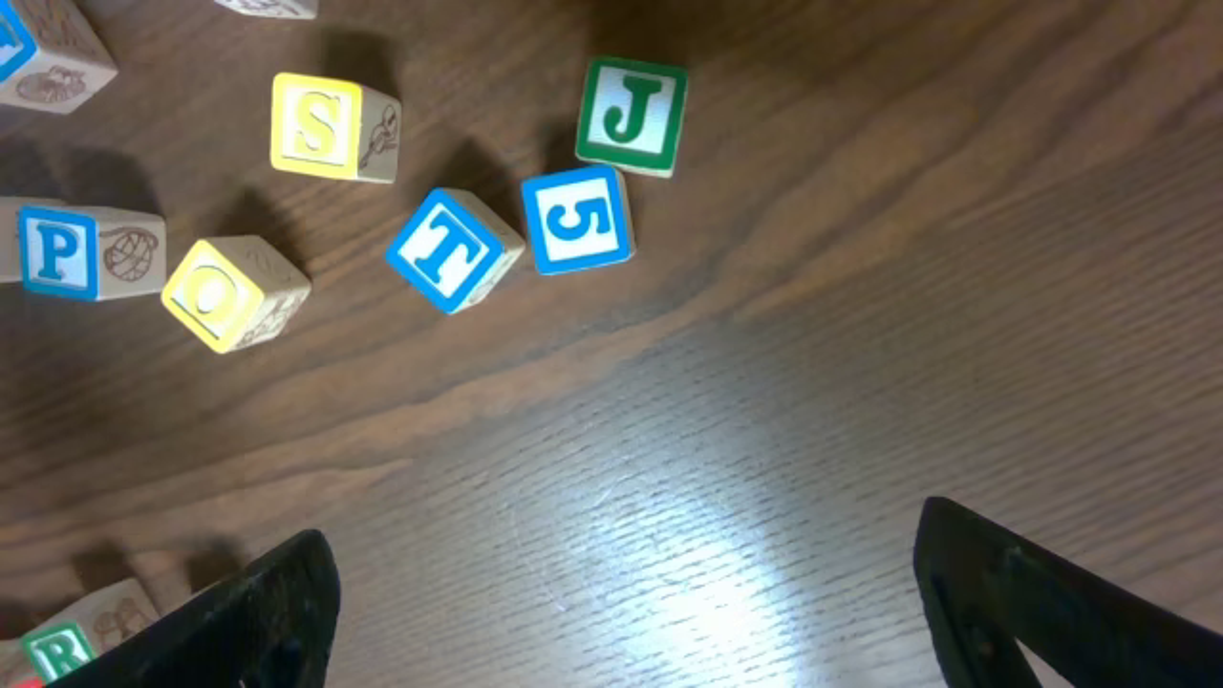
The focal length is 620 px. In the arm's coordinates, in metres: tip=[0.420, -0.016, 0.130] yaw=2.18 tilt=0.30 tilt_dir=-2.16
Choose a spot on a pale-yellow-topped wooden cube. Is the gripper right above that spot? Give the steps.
Pale-yellow-topped wooden cube: at (236, 293)
Going straight down, the gripper lands at: (650, 382)
Error right in the picture ~ -0.140 m
Error up in the picture ~ 0.033 m
Picture right, in the arm's axes = (cos(yaw), sin(yaw)) = (cos(2.18), sin(2.18)) = (-0.572, 0.820)
Picture up, in the arm's axes = (-sin(yaw), cos(yaw)) = (-0.820, -0.572)
Move = error right * picture right + error up * picture up = -0.140 * (-0.572, 0.820) + 0.033 * (-0.820, -0.572) = (0.053, -0.134) m
New position = tip + move = (0.420, -0.016) + (0.053, -0.134) = (0.473, -0.150) m
Distance to move = sqrt(0.053**2 + (-0.134)**2) = 0.144 m
Lined up (within 0.02 m)? 0.144 >= 0.02, so no
